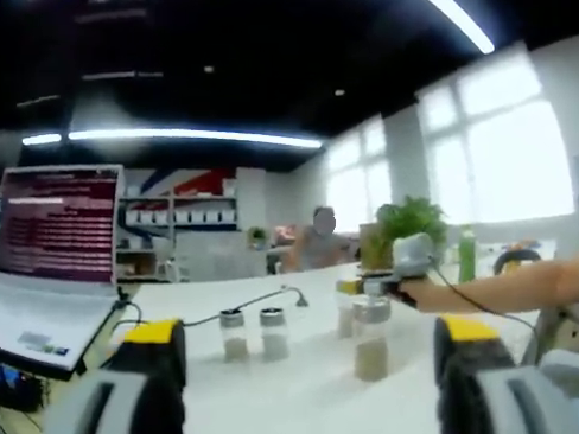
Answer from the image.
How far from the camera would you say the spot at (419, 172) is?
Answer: Close to 275.2 centimeters.
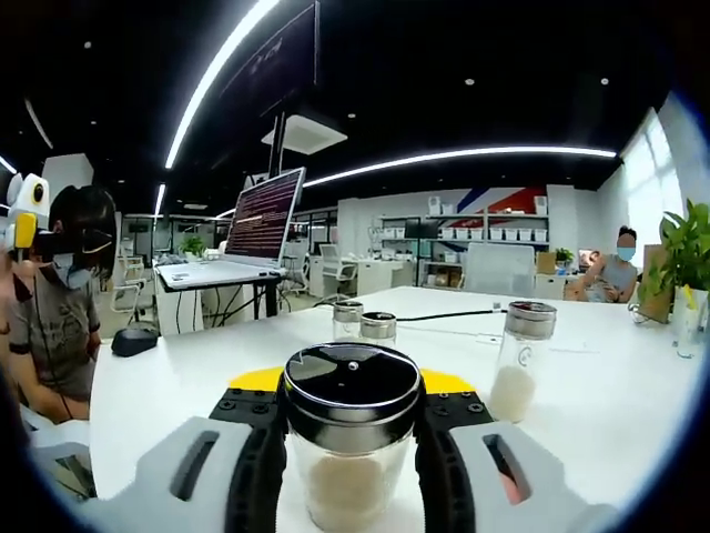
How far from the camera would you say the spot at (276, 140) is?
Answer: Close to 63.2 centimeters.
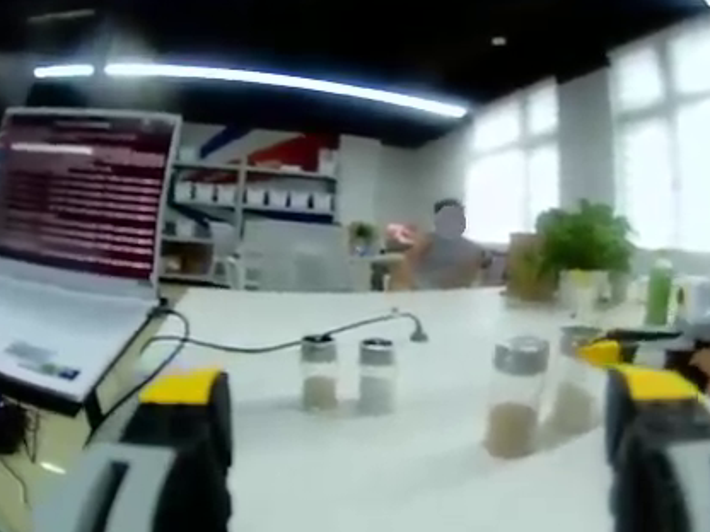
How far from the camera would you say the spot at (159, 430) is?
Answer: Close to 7.4 centimeters.
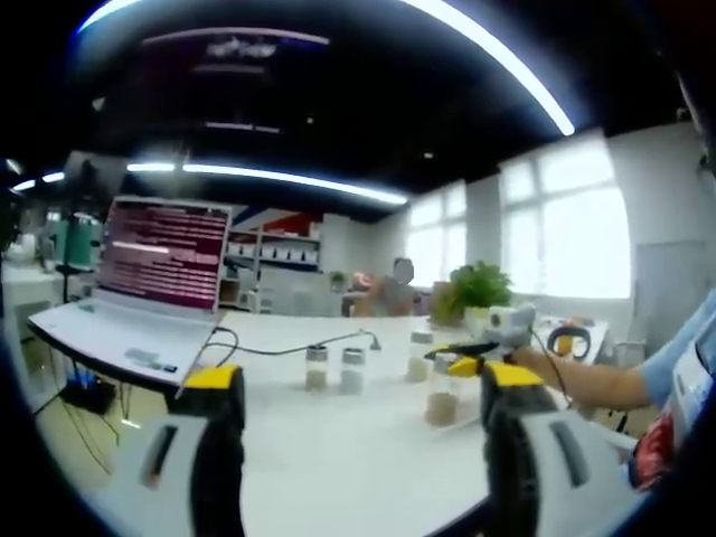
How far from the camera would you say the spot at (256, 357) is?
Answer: Close to 55.0 centimeters.
